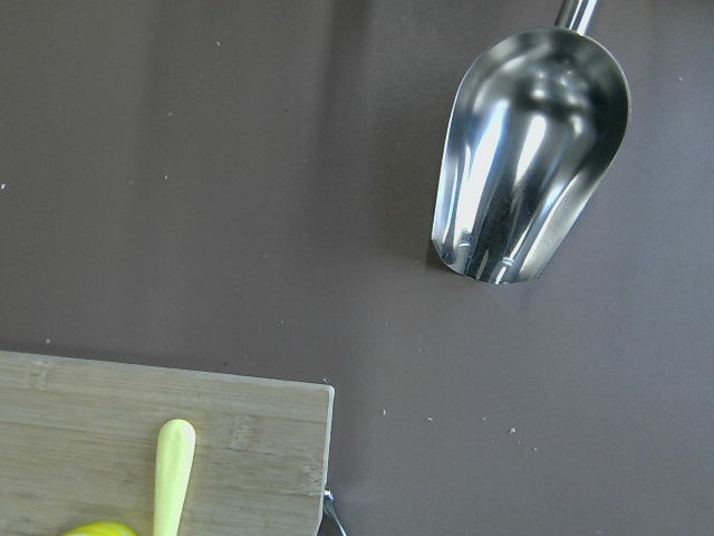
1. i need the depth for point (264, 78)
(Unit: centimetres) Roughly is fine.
34 centimetres
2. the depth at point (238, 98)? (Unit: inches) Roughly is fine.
14 inches
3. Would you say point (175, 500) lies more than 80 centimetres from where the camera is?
No
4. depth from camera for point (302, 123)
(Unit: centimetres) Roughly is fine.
34 centimetres
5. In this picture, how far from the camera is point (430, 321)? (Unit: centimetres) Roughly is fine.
33 centimetres
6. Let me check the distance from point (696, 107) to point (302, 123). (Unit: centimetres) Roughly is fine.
25 centimetres
